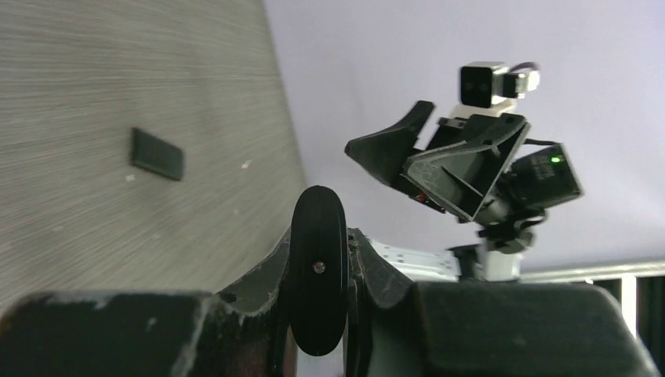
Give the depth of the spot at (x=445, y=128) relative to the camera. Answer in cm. 35.8 cm
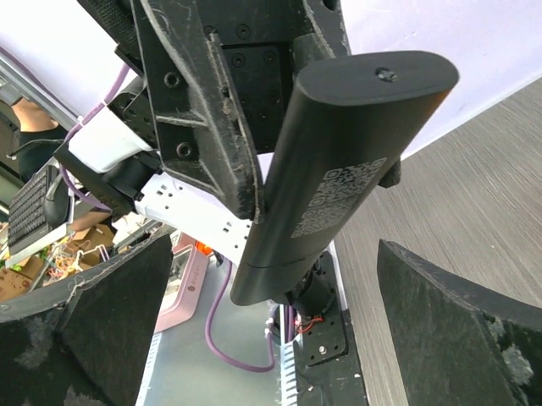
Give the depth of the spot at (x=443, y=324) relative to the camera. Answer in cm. 8.9 cm
